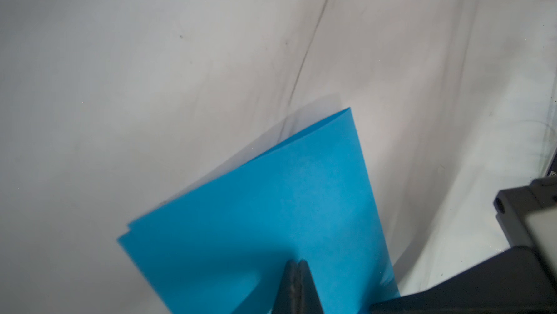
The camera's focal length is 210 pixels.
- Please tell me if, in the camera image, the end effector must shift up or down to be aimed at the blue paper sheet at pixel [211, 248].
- Up.
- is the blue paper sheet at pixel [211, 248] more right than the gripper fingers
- No.
